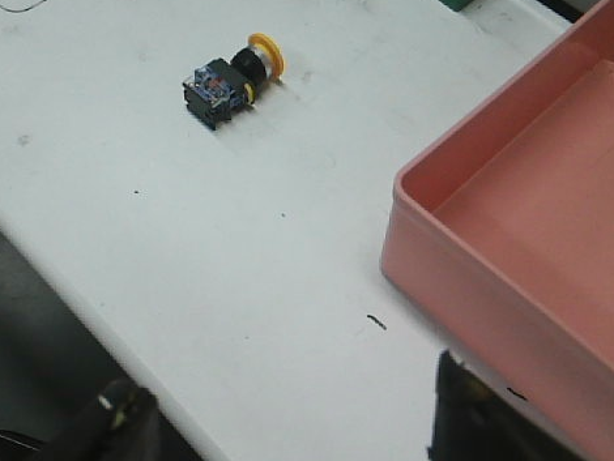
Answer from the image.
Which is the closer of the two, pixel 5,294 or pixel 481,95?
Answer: Pixel 481,95 is closer.
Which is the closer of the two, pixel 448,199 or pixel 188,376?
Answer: Pixel 188,376 is closer.
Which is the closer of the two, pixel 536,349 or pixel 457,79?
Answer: Pixel 536,349 is closer.
